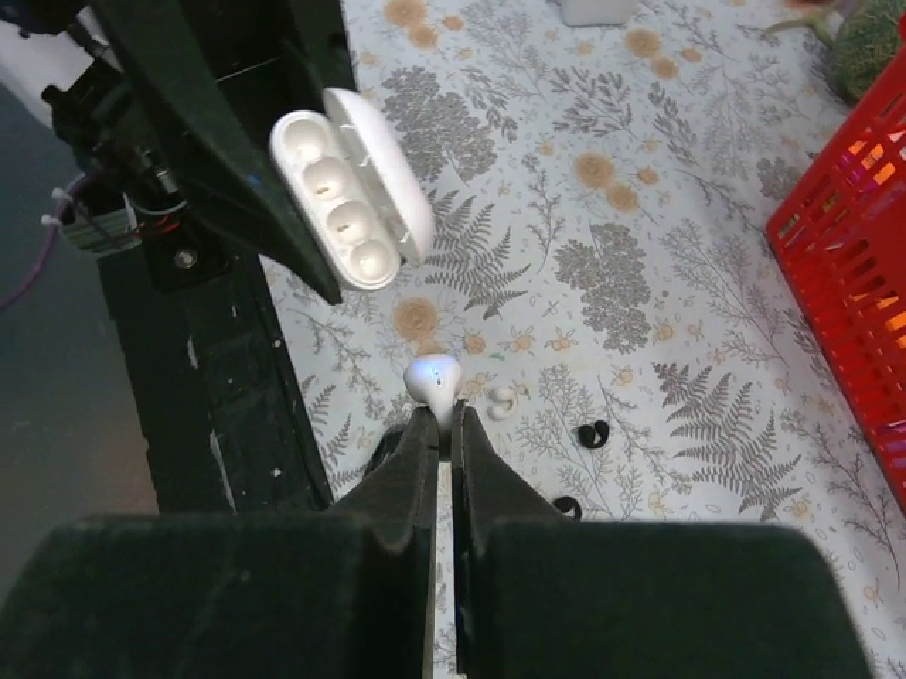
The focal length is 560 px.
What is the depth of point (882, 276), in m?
0.415
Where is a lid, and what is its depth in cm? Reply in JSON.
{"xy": [382, 169], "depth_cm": 18.2}
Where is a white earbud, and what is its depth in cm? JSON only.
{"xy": [432, 378], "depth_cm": 14.1}
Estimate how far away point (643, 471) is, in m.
0.464
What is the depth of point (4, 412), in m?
0.460
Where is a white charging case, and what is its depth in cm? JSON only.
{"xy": [341, 163], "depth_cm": 19.6}
